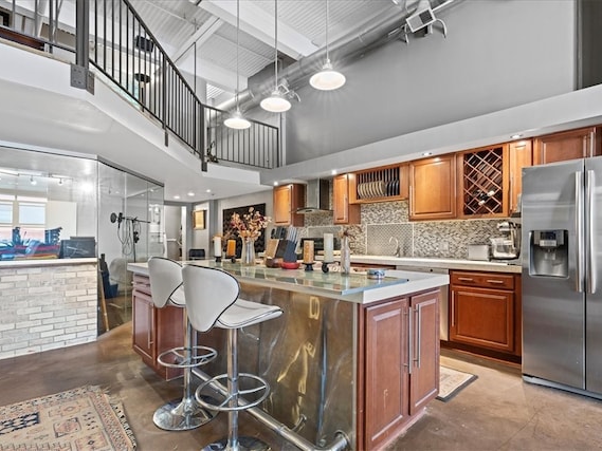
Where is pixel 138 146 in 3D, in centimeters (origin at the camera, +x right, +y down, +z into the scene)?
(-180, -87, 360)

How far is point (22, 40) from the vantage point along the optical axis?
8.72 feet

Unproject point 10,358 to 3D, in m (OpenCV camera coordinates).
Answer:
(-3.16, 1.45, 3.53)

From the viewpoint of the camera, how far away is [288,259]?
262 cm

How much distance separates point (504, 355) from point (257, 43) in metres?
6.04

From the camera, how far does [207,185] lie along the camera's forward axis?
6.29 m

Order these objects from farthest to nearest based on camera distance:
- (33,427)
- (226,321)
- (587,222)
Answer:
(587,222) → (33,427) → (226,321)

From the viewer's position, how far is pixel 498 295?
328 centimetres

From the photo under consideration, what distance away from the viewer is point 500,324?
3.26m

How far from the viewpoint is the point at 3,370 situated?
3199 mm

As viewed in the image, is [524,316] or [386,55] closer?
[524,316]

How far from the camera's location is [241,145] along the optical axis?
26.5ft

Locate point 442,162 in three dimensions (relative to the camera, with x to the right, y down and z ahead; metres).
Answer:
(1.76, -0.79, 4.11)

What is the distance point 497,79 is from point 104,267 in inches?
216

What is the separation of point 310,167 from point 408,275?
134 inches

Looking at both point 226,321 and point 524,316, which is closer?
point 226,321

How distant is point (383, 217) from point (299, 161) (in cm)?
229

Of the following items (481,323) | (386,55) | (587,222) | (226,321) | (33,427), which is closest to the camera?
(226,321)

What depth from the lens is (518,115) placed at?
3251 mm

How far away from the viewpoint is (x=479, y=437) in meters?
2.09

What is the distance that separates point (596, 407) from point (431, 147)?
2.80m

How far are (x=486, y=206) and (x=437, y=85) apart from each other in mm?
1851

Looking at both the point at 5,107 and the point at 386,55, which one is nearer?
the point at 5,107
